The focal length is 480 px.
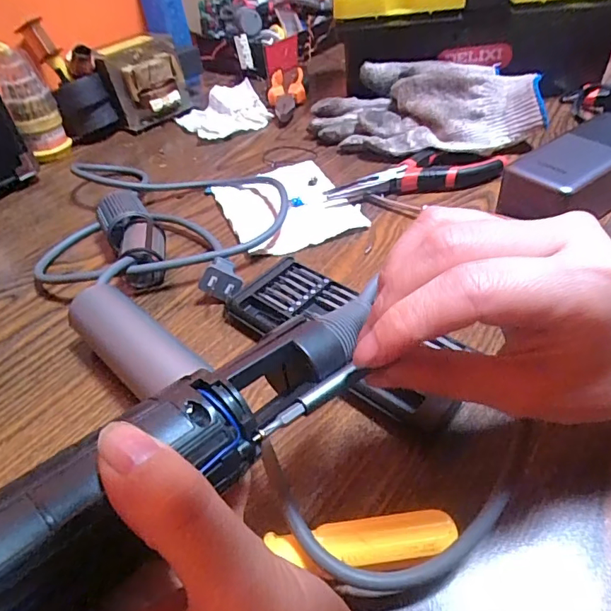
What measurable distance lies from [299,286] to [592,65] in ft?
1.394

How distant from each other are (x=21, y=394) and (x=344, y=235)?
25.1 centimetres

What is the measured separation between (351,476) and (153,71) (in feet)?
1.618

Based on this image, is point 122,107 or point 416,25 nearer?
point 416,25

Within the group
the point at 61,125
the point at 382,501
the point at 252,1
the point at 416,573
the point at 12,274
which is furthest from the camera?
the point at 252,1

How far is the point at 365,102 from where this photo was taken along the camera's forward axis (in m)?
0.510

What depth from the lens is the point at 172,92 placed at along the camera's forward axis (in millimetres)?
557

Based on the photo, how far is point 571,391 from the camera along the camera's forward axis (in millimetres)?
157

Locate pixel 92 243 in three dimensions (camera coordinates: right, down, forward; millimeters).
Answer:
(-180, -52, 402)

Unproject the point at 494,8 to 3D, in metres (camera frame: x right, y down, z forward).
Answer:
(0.188, -0.295, 0.473)

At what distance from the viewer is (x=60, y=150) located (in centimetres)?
51.6

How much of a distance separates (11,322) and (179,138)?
30.2 centimetres

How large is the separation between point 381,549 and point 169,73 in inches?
21.22

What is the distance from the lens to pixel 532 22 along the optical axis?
46.5 centimetres

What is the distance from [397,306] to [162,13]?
0.633 m

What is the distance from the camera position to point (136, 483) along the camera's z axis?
4.16 inches

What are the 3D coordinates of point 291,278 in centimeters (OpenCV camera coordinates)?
(-1.0, -1.9, 33.3)

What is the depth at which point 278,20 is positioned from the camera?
2.244ft

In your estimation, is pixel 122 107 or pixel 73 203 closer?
pixel 73 203

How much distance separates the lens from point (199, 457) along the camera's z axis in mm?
125

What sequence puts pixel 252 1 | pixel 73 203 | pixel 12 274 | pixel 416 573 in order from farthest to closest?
pixel 252 1
pixel 73 203
pixel 12 274
pixel 416 573

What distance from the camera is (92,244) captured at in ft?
1.317

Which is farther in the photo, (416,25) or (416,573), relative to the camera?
(416,25)
